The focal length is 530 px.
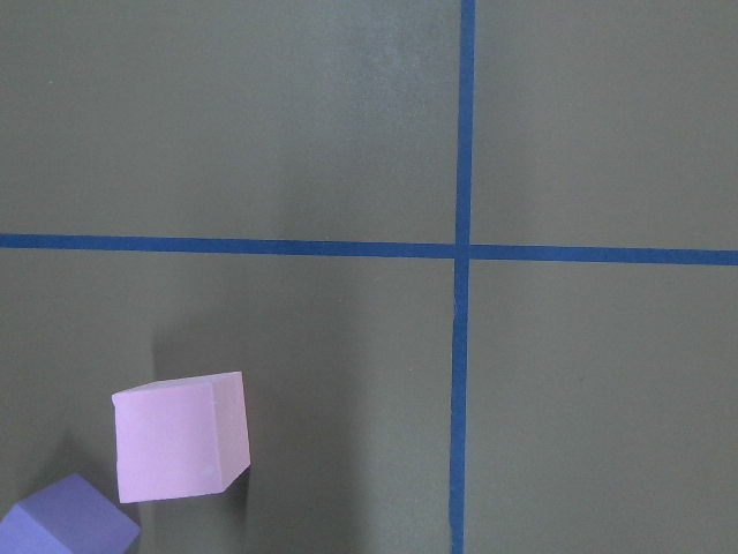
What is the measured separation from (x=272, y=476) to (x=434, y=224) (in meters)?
0.20

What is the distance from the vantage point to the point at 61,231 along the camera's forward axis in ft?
1.24

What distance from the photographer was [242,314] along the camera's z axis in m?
0.37

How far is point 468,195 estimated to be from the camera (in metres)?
0.37

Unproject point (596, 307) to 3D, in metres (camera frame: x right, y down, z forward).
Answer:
(0.154, 0.022, 0.361)

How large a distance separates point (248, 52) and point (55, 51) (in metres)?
0.14

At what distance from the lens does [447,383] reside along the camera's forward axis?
362 mm

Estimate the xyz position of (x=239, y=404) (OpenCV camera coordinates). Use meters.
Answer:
(-0.086, 0.086, 0.353)

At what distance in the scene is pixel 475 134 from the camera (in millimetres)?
371

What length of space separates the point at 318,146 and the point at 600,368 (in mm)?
246

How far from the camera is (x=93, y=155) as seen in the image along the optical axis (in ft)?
1.25

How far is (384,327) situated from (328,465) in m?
0.10

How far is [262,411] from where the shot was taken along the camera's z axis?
0.37m

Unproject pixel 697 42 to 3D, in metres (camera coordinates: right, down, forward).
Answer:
(0.228, -0.162, 0.368)

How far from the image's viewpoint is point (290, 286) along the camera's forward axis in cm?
37.0

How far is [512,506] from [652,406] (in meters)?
0.12

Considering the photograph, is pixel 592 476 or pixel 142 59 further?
pixel 142 59

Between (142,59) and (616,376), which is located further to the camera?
(142,59)

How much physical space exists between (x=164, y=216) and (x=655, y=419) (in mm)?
364

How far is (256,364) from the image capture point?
14.48 inches
